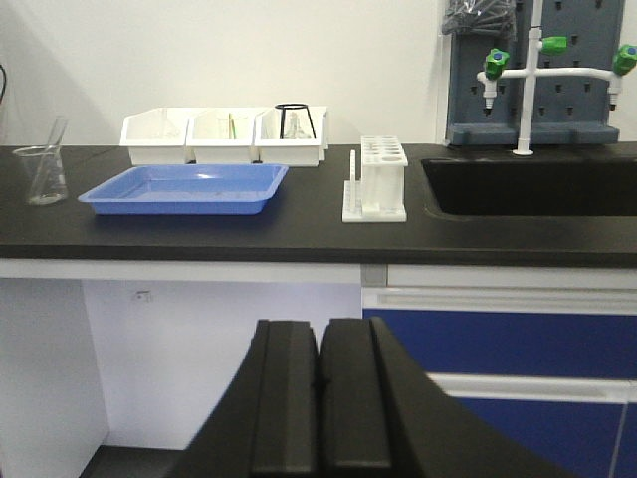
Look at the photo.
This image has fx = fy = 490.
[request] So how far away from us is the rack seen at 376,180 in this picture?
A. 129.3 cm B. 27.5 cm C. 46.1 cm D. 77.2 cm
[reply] D. 77.2 cm
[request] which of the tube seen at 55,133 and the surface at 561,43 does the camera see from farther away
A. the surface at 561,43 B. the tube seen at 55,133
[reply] A. the surface at 561,43
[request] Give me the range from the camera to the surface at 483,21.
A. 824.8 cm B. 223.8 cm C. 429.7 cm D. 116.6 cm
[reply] D. 116.6 cm
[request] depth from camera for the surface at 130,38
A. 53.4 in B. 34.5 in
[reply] A. 53.4 in
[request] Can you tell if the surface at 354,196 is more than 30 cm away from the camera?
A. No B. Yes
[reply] B. Yes
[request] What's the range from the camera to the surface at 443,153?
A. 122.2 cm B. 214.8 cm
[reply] A. 122.2 cm
